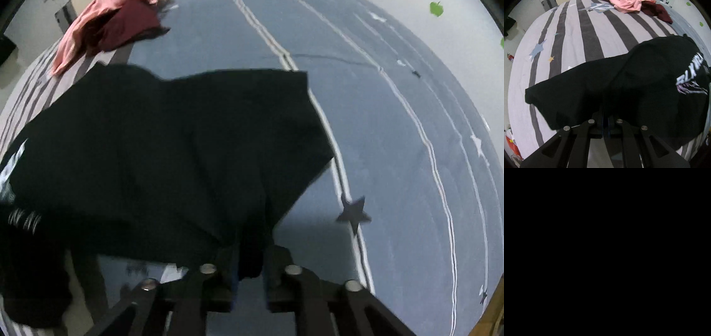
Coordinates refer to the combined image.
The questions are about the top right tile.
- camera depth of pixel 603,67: 0.160 m
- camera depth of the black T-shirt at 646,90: 0.145 m
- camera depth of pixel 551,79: 0.158 m
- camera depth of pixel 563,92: 0.152 m
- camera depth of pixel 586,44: 0.175 m
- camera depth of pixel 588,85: 0.151 m
